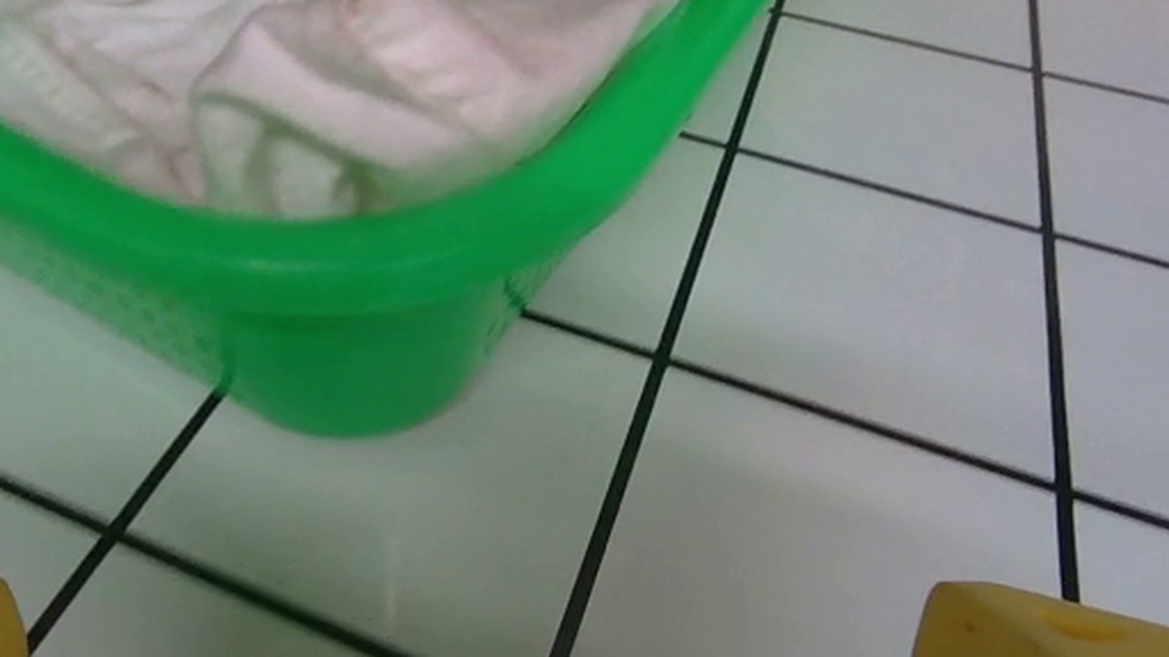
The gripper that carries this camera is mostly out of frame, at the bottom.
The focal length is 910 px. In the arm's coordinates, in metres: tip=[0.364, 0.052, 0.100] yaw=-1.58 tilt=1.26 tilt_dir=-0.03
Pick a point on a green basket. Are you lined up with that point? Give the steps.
Green basket: pixel (415, 255)
Going straight down, the gripper lands: below the picture
Offset right in the picture ~ -0.007 m
Offset up in the picture ~ 0.050 m
Picture right, in the arm's axes = (cos(yaw), sin(yaw)) = (cos(-1.58), sin(-1.58)) = (-0.009, -1.000)
Picture up, in the arm's axes = (-sin(yaw), cos(yaw)) = (1.000, -0.009)
Move = offset right * picture right + offset up * picture up = -0.007 * (-0.009, -1.000) + 0.050 * (1.000, -0.009) = (0.050, 0.007) m
New position = tip + move = (0.364, 0.052) + (0.050, 0.007) = (0.414, 0.059) m
Length of the move = sqrt(0.050**2 + 0.007**2) = 0.050 m
Lined up (within 0.02 m)? 0.050 >= 0.02, so no
